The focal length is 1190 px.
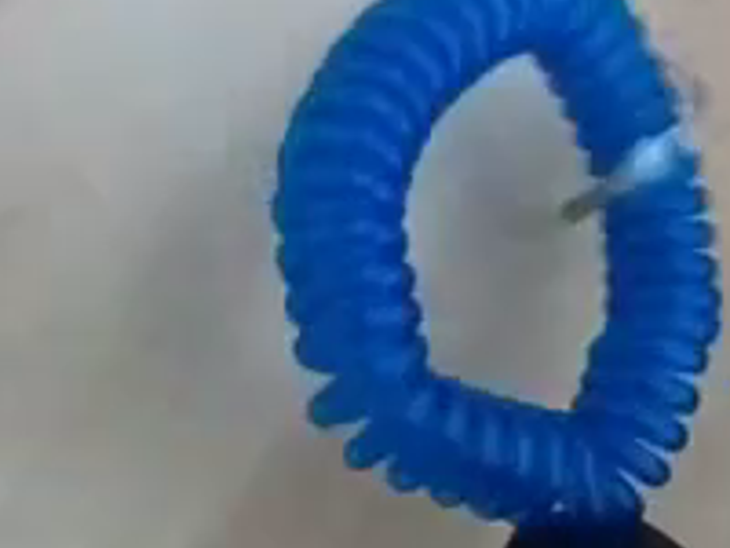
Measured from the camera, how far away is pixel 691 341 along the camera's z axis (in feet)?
0.339

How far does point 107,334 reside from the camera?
0.372 feet

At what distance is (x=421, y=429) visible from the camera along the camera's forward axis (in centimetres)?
9.2

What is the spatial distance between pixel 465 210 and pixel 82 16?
0.042 meters

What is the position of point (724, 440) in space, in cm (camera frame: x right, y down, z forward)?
(4.3, 2.0, 13.8)

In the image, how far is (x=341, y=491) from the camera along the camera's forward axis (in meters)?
0.121

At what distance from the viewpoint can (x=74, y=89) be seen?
0.112 metres

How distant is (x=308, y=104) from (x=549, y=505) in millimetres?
38

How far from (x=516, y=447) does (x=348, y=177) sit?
0.083 ft

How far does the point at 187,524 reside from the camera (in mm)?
116

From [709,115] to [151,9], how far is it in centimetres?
6.4

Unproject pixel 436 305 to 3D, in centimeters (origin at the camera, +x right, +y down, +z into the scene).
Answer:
(0.8, 0.3, 12.5)

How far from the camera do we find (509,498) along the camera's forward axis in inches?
3.75

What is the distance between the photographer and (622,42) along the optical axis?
10.7cm

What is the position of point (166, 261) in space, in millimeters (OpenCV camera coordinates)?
(-19, -1, 115)

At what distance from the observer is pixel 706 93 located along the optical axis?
136 millimetres

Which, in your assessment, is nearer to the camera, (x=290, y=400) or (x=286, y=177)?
(x=286, y=177)

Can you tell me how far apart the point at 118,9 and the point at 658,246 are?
54mm
